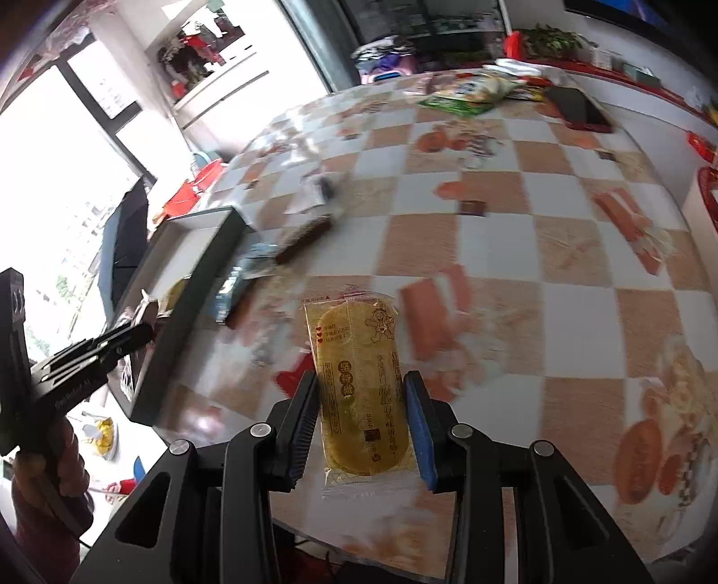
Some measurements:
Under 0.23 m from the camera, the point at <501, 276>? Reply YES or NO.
YES
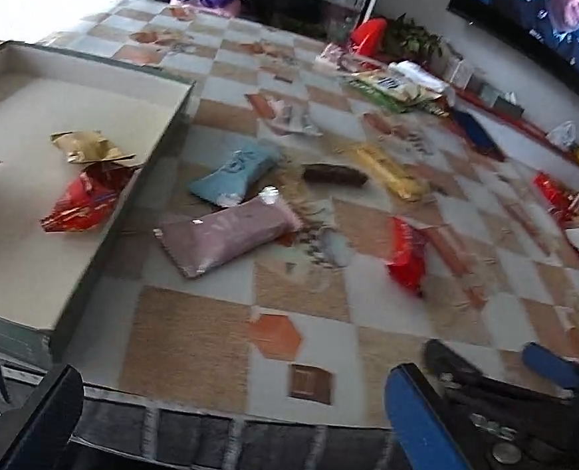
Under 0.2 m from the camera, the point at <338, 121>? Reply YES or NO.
NO
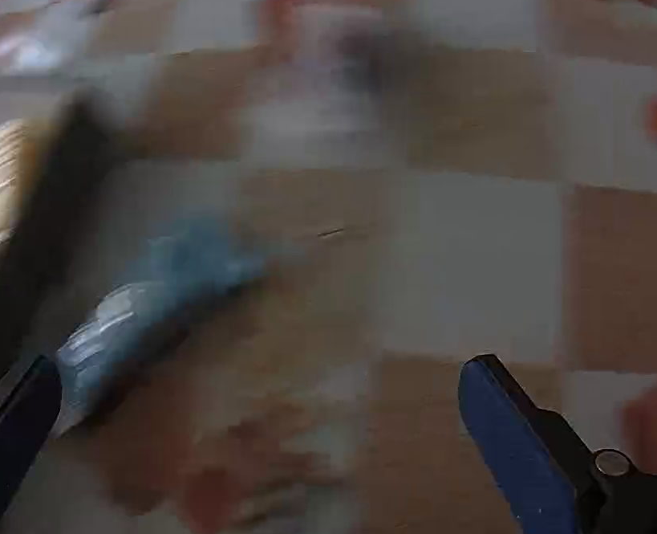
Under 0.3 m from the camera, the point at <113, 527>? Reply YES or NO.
YES
